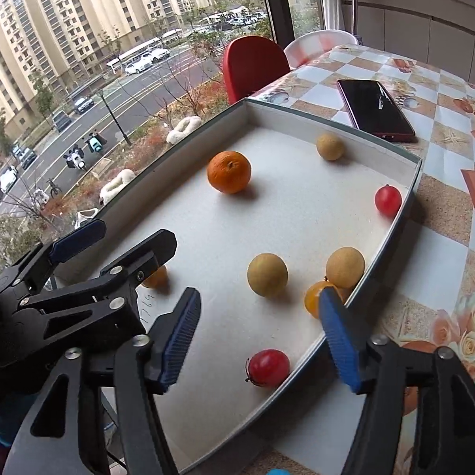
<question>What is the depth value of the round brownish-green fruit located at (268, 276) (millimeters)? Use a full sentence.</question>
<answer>The distance from the camera to the round brownish-green fruit located at (268, 276) is 142 mm.</answer>
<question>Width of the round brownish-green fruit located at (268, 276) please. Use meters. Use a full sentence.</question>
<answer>From the image, the width of the round brownish-green fruit located at (268, 276) is estimated at 0.026 m.</answer>
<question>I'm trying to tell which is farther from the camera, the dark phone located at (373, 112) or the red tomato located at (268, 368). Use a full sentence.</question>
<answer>Looking at the dark phone located at (373, 112) and the red tomato located at (268, 368), the one further back is the dark phone.</answer>
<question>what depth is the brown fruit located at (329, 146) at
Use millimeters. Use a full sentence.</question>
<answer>The camera sees the brown fruit located at (329, 146) at a depth of 207 mm.</answer>
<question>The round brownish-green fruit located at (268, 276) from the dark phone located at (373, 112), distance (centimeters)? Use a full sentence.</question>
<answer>The round brownish-green fruit located at (268, 276) and the dark phone located at (373, 112) are 25.0 cm apart.</answer>
